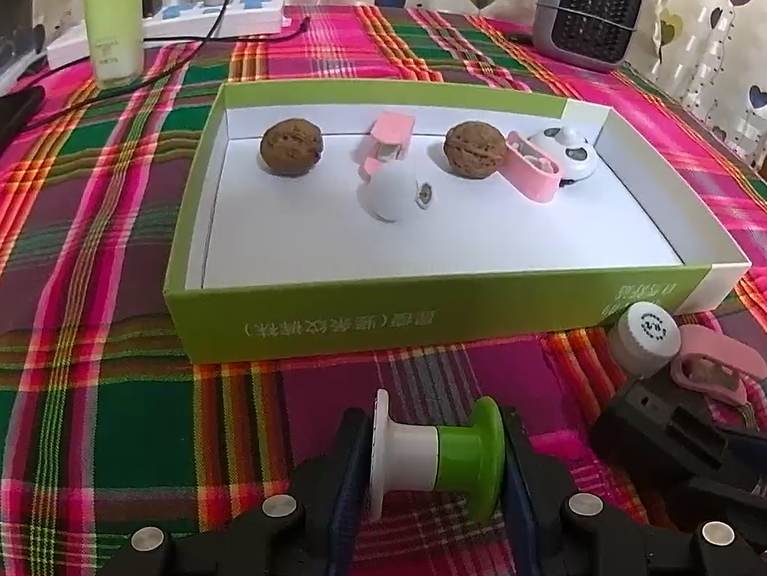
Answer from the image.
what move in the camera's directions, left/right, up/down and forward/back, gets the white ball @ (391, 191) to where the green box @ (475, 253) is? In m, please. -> Right by 0.036m / down by 0.026m / forward by 0.008m
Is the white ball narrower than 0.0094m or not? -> No
